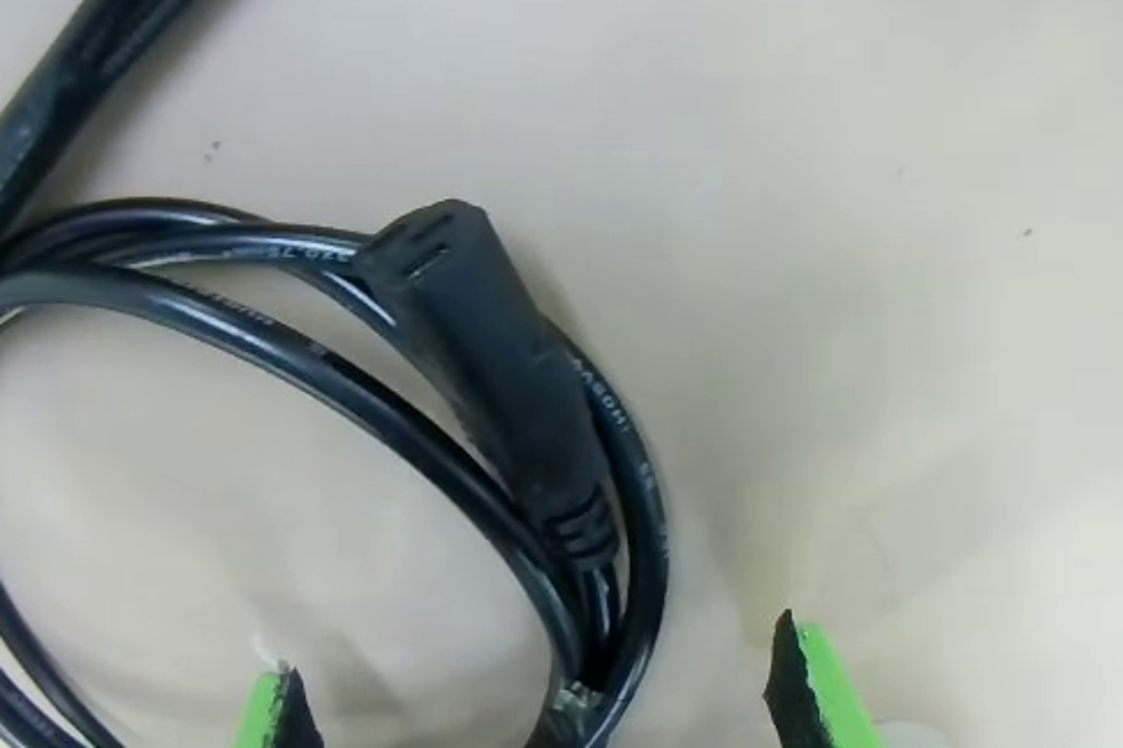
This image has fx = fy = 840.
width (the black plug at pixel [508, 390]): 1.7 cm
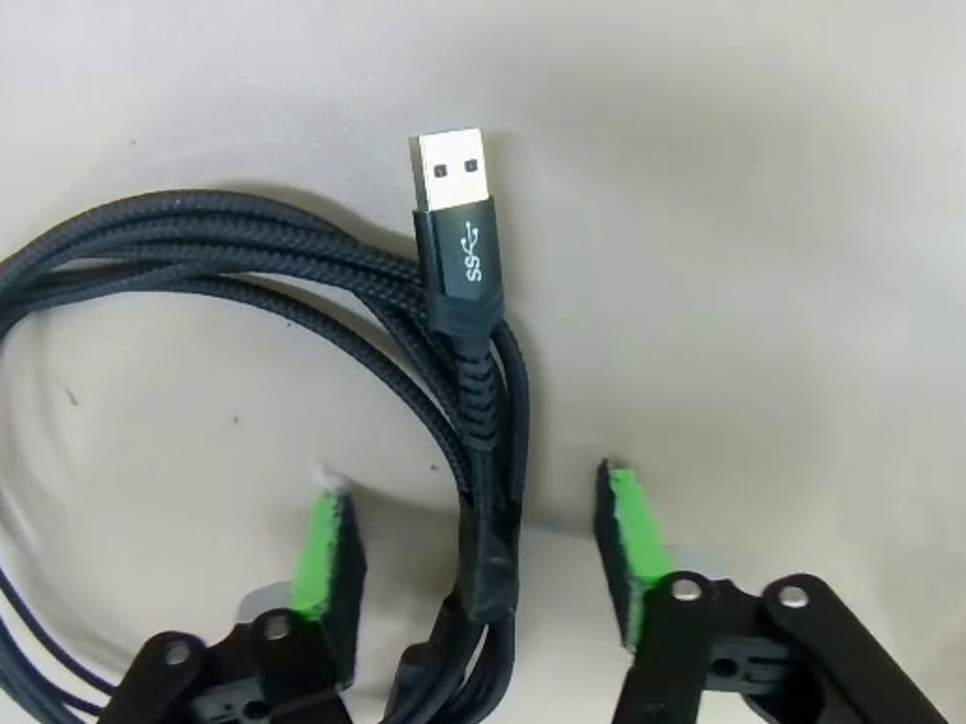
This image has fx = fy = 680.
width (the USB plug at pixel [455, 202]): 1.3 cm
